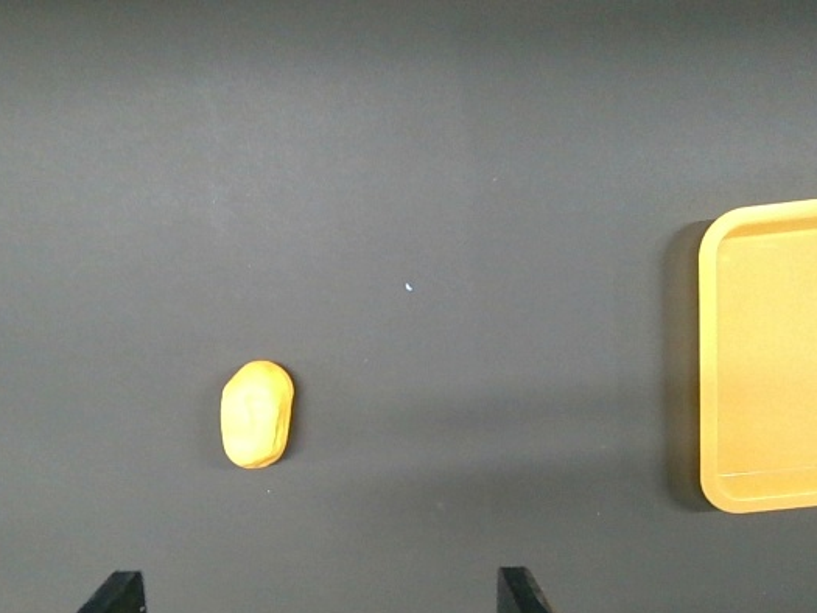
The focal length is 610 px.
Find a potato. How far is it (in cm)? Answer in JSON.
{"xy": [259, 414], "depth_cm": 49.5}
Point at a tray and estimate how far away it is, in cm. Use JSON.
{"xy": [785, 375], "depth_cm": 52.9}
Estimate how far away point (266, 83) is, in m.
0.50
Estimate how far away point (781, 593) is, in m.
0.57
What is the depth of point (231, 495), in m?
0.56
